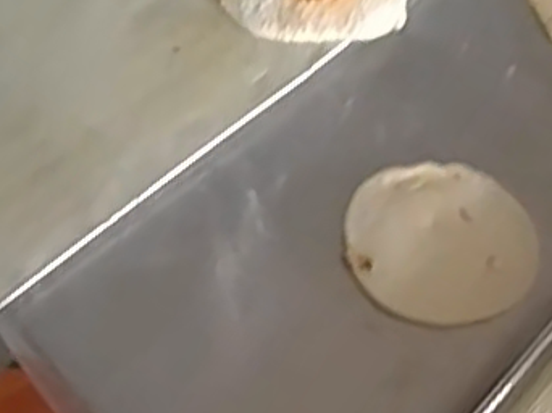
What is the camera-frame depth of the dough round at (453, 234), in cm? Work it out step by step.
Edges: (343, 246), (540, 246)
Real size across the line of sight ≈ 10.8 cm
Apparent size = 540 - 343 = 197 px
Focal length ≈ 930 px
Depth = focal length * real size / apparent size = 930 * 10.8 / 197 = 51.0 cm
